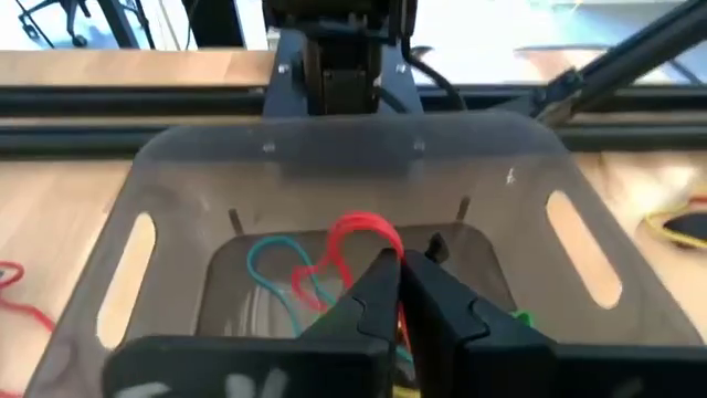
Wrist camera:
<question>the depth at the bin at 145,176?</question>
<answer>15.7 centimeters</answer>
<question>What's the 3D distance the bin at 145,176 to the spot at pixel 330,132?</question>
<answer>8.6 centimeters</answer>
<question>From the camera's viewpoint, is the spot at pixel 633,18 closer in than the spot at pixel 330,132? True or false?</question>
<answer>False</answer>
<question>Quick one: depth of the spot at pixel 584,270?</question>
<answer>16.4 centimeters</answer>
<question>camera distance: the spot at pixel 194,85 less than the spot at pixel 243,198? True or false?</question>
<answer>False</answer>
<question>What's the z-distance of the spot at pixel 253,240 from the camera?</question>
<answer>22.3 centimeters</answer>
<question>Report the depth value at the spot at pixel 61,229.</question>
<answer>22.4 centimeters</answer>
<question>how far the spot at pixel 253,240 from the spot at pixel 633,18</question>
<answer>310.8 centimeters</answer>
